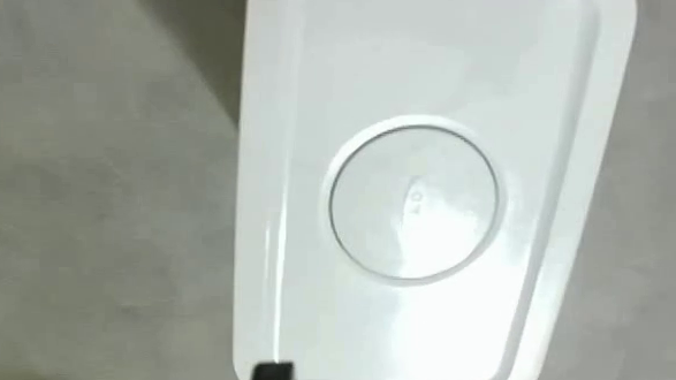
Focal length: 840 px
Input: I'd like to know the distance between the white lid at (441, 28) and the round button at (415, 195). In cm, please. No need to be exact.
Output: Roughly 5 centimetres
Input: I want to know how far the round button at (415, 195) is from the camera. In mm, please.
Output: Roughly 251 millimetres
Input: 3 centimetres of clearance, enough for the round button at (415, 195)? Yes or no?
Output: No
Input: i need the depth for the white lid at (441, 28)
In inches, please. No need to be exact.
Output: Roughly 9 inches
